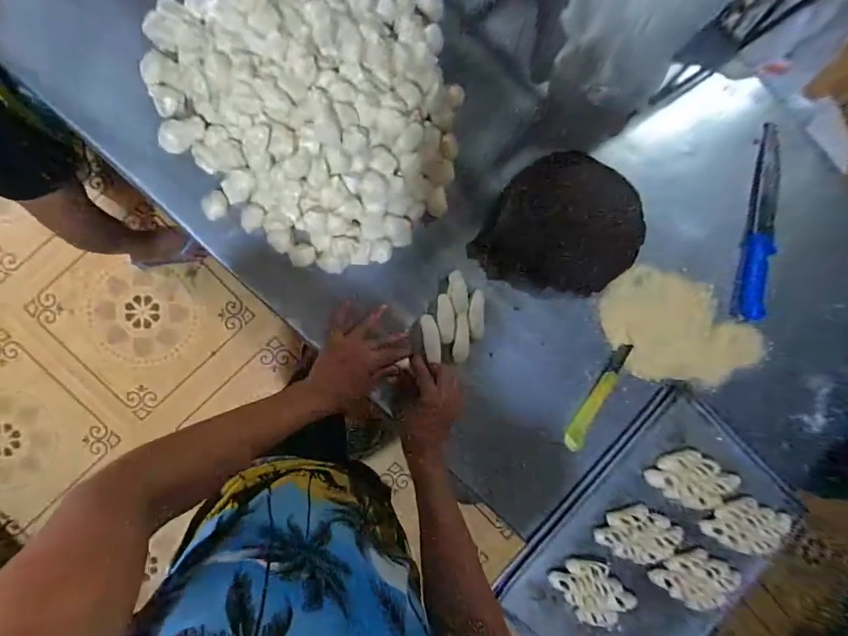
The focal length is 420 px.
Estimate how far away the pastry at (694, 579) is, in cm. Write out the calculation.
Edges: (670, 557), (727, 603)
Real size ~ 11.4 cm
Apparent size = sqrt((727 - 670)**2 + (603 - 557)**2) = 73 px
Depth = focal length * real size / apparent size = 420 * 11.4 / 73 = 65.6 cm
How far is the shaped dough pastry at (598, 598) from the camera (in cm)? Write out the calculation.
Edges: (564, 561), (617, 623)
Real size ~ 12.6 cm
Apparent size = sqrt((617 - 564)**2 + (623 - 561)**2) = 82 px
Depth = focal length * real size / apparent size = 420 * 12.6 / 82 = 64.5 cm
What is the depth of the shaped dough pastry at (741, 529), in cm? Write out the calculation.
Edges: (713, 510), (783, 542)
Real size ~ 12.1 cm
Apparent size = sqrt((783 - 713)**2 + (542 - 510)**2) = 77 px
Depth = focal length * real size / apparent size = 420 * 12.1 / 77 = 66.0 cm
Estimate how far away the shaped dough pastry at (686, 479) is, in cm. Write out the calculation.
Edges: (658, 458), (724, 502)
Real size ~ 12.1 cm
Apparent size = sqrt((724 - 658)**2 + (502 - 458)**2) = 79 px
Depth = focal length * real size / apparent size = 420 * 12.1 / 79 = 64.3 cm
